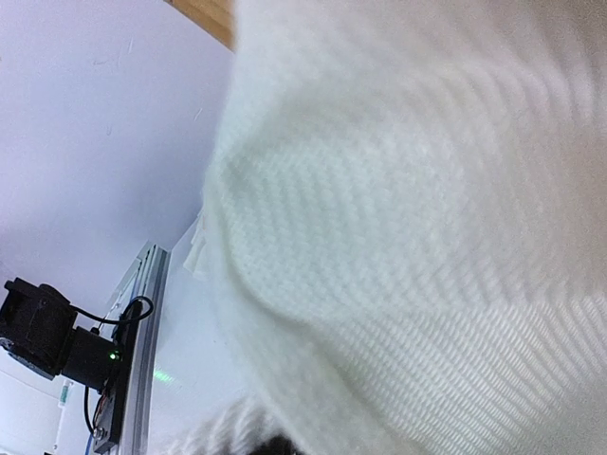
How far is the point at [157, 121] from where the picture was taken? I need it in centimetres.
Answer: 36.6 centimetres
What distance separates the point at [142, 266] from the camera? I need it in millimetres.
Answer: 456 millimetres
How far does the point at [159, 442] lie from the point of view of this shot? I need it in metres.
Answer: 0.204 metres
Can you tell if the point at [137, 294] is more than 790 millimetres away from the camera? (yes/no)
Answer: no
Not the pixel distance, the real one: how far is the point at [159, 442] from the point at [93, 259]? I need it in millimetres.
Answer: 361 millimetres
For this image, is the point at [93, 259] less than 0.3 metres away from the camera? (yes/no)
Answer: no
